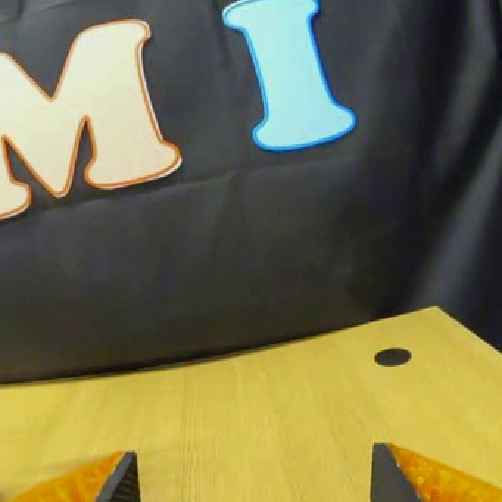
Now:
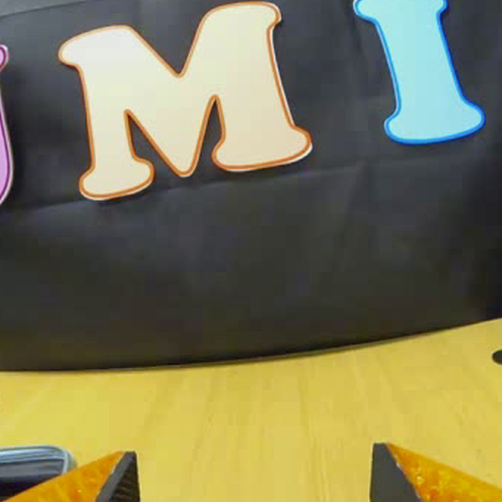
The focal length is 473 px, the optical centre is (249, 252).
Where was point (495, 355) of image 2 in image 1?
[378, 356]
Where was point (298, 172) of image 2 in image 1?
[169, 186]
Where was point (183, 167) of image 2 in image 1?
[58, 187]
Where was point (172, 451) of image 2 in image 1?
[60, 463]
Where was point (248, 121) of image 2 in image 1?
[118, 139]
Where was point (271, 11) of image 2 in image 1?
[141, 27]
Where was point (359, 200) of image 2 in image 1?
[231, 210]
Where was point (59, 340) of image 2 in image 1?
out of view
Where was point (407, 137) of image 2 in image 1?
[275, 144]
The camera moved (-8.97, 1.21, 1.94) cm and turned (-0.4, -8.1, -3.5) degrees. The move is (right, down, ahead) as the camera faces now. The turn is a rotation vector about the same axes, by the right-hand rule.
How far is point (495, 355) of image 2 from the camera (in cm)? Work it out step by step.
In image 1: (378, 356)
Lens distortion: too large to triangulate
Depth by eye: about 62.0 cm
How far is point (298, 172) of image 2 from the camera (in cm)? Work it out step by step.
In image 1: (169, 186)
Lens distortion: too large to triangulate
Depth by eye: about 70.2 cm
